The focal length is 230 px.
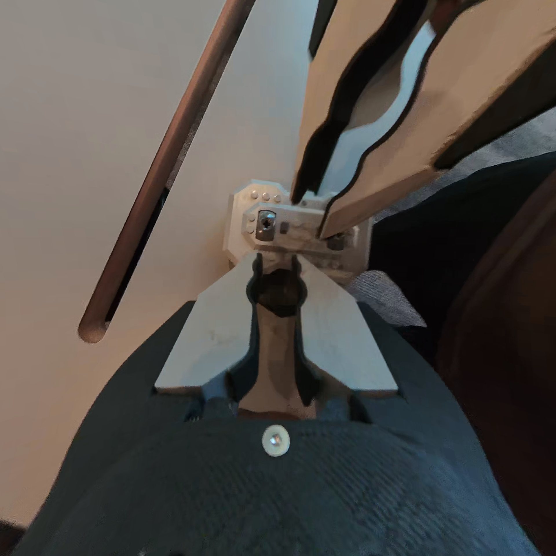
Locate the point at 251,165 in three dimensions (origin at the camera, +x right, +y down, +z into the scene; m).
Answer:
(-0.022, -0.091, 0.190)

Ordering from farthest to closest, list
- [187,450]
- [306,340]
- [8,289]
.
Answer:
[8,289], [306,340], [187,450]

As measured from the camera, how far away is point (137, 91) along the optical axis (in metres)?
0.18

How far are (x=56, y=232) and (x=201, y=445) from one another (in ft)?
0.70

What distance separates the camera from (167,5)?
0.600 ft

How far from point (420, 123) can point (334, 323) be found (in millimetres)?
74

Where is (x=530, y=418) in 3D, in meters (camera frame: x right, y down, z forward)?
(0.160, 0.089, 0.148)

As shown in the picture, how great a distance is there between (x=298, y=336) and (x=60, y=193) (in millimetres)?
219

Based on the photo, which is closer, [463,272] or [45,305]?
[45,305]

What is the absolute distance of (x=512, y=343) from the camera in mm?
163

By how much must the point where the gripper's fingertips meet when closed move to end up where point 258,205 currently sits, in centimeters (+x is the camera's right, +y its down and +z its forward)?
(-1.3, -3.4, 0.5)

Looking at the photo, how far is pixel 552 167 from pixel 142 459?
344mm

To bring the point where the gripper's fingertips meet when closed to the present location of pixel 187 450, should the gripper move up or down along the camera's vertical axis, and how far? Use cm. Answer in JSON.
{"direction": "down", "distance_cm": 5.1}

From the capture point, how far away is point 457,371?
200mm

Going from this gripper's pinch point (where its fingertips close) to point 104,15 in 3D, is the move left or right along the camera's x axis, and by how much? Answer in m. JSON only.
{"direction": "left", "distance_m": 0.133}

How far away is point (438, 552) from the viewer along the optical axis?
37 mm

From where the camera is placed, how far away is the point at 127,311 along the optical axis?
7.28 inches

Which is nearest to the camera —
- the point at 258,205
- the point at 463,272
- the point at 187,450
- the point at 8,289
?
the point at 187,450

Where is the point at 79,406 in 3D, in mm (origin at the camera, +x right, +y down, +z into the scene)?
(-156, 101, 184)

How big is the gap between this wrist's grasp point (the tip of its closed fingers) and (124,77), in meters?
0.19

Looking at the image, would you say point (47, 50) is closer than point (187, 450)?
No

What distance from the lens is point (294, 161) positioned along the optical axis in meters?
0.19

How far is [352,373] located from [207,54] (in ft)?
0.82

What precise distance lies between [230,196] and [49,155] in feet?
0.49

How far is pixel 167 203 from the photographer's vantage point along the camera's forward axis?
18.6cm

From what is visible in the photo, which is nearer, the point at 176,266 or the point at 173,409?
the point at 173,409

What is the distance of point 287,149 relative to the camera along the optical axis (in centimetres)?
19.2
